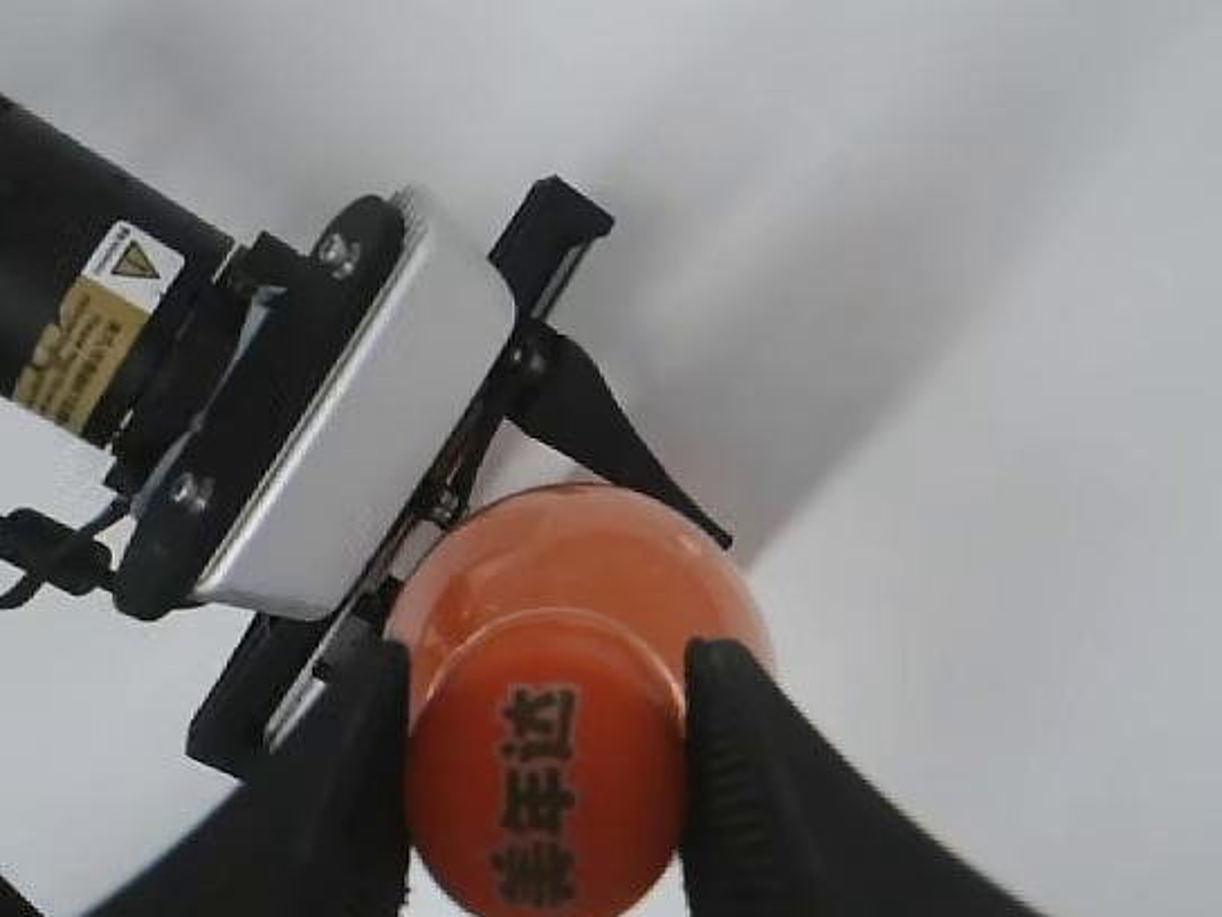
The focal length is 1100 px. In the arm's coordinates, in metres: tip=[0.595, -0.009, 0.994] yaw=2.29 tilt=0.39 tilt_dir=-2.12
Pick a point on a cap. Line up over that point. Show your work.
Cap: at (540, 787)
Going straight down, the gripper lands at: (551, 729)
Error right in the picture ≈ 0.000 m
Error up in the picture ≈ -0.003 m
Picture right, in the arm's axes = (cos(yaw), sin(yaw)) = (cos(2.29), sin(2.29)) = (-0.659, 0.752)
Picture up, in the arm's axes = (-sin(yaw), cos(yaw)) = (-0.752, -0.659)
Move = error right × picture right + error up × picture up = 0.000 × (-0.659, 0.752) + (-0.003) × (-0.752, -0.659) = (0.002, 0.002) m
Goal = tip + move = (0.595, -0.009) + (0.002, 0.002) = (0.597, -0.007) m
Length of the move = √(0.002² + 0.002²) = 0.003 m
Lined up to begin with (within 0.02 m)? 0.003 < 0.02, so yes
